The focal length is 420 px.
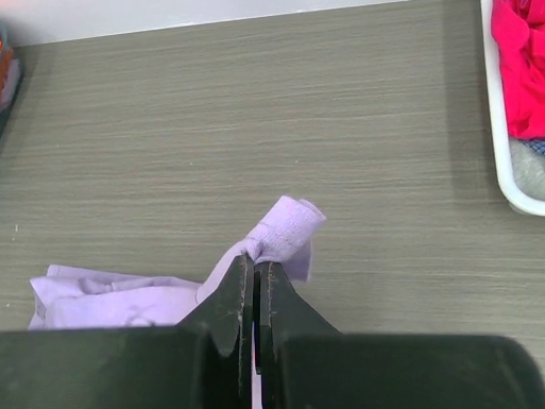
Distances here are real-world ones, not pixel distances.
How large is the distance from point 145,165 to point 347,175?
29.9cm

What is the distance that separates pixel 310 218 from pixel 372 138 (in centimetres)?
43.1

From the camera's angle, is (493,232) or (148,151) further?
(148,151)

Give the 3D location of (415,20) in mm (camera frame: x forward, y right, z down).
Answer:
(605, 207, -265)

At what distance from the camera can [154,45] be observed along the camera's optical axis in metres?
0.705

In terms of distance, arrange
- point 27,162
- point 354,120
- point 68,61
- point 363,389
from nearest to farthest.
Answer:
point 363,389
point 354,120
point 27,162
point 68,61

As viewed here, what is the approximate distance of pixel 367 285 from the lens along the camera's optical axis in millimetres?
484

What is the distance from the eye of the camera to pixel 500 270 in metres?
0.459

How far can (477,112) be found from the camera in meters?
0.533

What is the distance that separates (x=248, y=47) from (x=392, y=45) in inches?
8.60

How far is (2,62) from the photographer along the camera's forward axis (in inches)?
26.73

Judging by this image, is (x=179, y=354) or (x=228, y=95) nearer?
(x=179, y=354)

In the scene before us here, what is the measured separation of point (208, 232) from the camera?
21.87 inches

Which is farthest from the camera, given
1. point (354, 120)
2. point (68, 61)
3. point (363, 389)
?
point (68, 61)

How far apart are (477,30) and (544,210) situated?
0.319 meters

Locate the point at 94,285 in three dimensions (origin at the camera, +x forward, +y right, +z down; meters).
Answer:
(0.512, -0.223, 0.101)

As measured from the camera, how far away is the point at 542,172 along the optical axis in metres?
0.416

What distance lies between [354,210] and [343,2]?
33.2 cm

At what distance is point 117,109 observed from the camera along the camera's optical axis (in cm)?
67.1

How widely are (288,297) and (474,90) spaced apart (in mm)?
542

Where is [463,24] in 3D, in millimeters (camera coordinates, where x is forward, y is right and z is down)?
(585, 266, -250)

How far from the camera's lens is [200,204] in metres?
0.574

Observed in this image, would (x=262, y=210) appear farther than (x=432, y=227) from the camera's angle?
Yes
